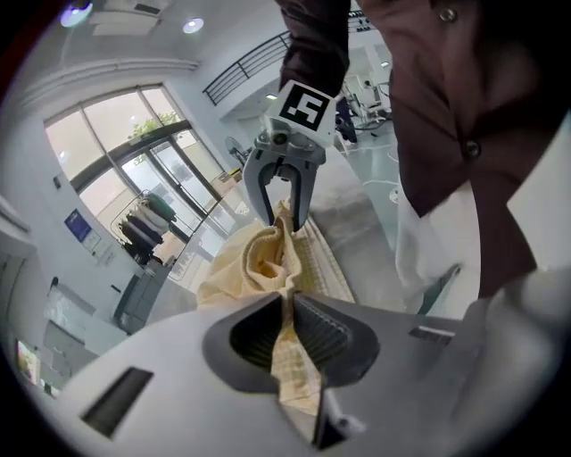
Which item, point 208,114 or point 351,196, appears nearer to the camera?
point 351,196

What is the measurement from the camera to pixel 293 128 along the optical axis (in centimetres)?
14.4

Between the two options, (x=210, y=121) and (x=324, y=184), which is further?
(x=210, y=121)

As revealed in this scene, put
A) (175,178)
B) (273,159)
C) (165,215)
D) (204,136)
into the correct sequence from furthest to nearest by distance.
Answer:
(204,136) > (175,178) > (165,215) > (273,159)

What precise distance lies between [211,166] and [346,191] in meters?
4.600

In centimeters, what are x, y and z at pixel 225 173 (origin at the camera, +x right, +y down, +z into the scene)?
(-177.6, -157.6, 357.8)

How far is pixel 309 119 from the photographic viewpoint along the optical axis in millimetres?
138

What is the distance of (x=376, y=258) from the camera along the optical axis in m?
0.140

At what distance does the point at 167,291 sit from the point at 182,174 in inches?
144.33

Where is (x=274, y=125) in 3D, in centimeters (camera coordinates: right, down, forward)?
(-1.4, -12.4, 14.0)

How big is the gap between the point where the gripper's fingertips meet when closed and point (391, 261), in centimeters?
11.4

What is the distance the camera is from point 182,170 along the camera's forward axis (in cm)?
281.2

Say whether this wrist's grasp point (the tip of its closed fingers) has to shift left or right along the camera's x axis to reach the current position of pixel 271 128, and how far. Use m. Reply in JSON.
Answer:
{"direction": "left", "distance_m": 0.026}

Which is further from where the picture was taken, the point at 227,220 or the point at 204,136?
the point at 204,136

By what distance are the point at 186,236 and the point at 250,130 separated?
5379 mm

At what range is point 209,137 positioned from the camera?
331.9cm

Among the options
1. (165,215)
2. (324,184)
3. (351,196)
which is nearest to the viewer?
(351,196)

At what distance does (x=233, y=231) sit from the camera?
1.273 ft

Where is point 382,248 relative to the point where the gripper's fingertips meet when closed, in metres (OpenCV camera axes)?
(0.110, -0.028, 0.034)

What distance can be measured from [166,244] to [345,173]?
3.337 metres

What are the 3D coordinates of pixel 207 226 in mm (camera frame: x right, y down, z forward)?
(-367, -6, 576)

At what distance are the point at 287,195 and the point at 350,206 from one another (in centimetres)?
19.9

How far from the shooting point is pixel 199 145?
3.355 meters

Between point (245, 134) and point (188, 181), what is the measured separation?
139.79 inches

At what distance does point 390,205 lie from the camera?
3.497ft

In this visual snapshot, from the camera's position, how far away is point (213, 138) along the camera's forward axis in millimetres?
3467
